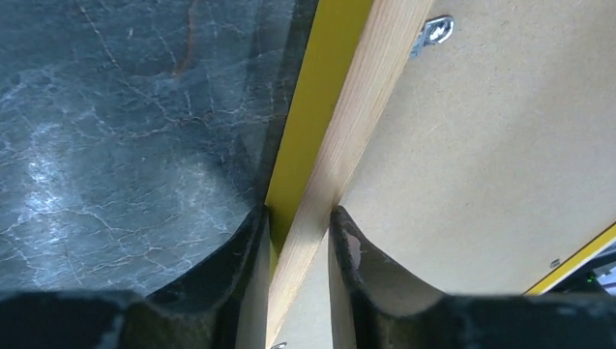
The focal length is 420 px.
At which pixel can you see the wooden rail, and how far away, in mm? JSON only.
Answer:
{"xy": [372, 72], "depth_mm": 100}

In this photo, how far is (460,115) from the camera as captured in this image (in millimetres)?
154

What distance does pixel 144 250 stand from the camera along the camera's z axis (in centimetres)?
14.7

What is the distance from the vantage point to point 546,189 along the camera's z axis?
0.796ft

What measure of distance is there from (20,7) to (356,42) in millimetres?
66

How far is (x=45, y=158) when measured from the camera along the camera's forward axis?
102 millimetres

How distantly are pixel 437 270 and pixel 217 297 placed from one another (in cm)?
22.9

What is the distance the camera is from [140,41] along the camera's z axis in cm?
8.8

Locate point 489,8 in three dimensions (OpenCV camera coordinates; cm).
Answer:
(5.2, -4.8, 11.8)

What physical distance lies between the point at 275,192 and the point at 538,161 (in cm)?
14.6

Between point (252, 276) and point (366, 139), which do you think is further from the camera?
point (366, 139)

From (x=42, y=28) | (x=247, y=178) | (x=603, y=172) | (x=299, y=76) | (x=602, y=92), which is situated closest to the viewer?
(x=42, y=28)

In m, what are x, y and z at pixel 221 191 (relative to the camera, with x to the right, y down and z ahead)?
(-0.028, 0.006, 0.138)

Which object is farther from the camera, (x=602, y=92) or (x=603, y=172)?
(x=603, y=172)

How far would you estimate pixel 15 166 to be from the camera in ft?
0.329

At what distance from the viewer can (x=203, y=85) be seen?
10.3 cm

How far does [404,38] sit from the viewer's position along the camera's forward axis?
9.7cm

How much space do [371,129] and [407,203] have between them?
82 millimetres
